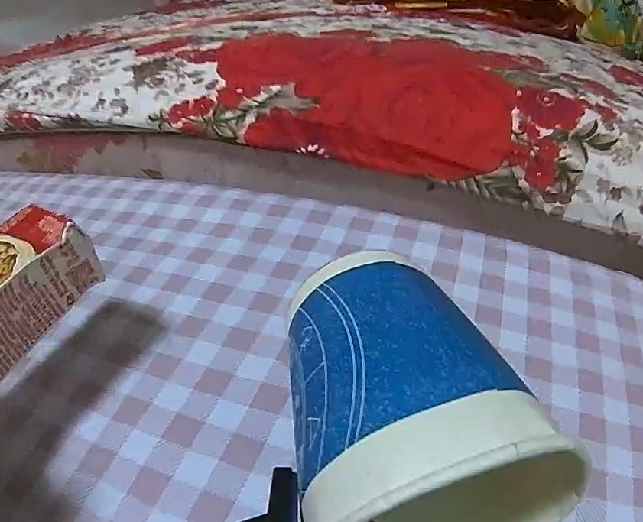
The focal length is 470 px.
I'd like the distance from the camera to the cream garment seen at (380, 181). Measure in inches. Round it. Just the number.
Cream garment not visible.

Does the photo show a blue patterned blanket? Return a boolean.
False

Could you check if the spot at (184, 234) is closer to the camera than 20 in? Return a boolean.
True

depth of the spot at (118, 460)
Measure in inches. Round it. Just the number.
7

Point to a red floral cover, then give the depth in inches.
(371, 92), 14 in

